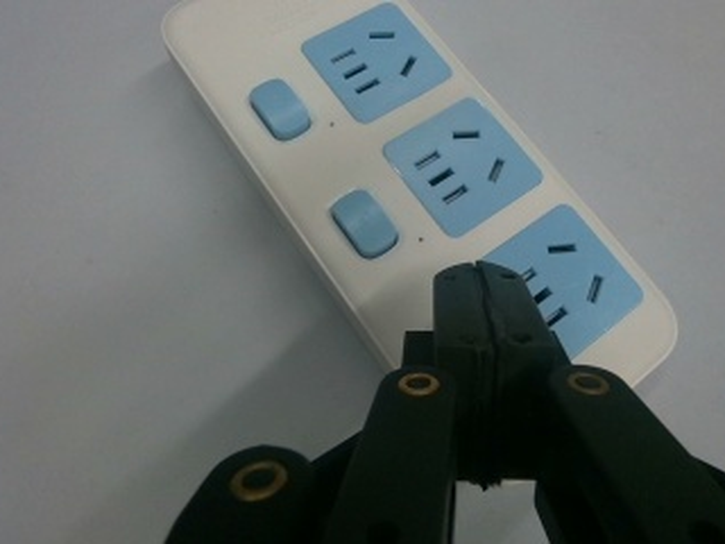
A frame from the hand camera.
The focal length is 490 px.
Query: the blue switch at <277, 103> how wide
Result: Best guess: 11 mm.
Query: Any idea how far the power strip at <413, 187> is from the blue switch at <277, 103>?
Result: Around 45 mm.
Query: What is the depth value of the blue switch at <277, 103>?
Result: It's 138 mm away.
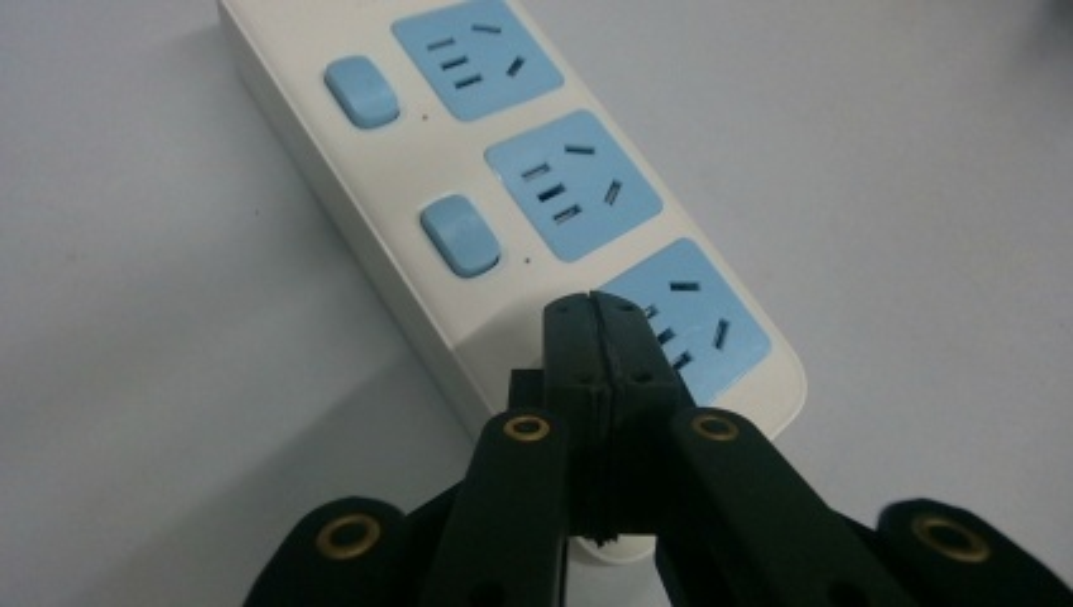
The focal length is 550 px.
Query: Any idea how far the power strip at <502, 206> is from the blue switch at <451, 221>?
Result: Around 13 mm.
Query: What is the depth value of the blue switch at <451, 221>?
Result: It's 120 mm away.
